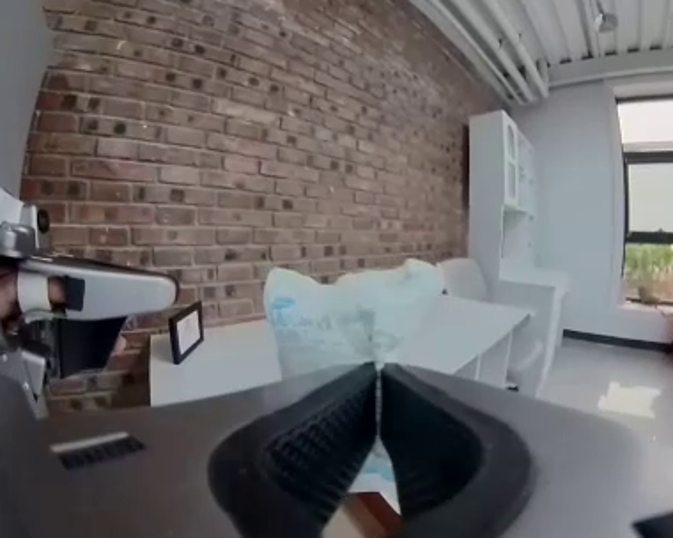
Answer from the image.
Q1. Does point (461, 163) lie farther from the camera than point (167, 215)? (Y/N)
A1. Y

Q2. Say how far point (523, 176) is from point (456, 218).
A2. 0.79 m

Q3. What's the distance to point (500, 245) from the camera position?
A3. 1.51 m

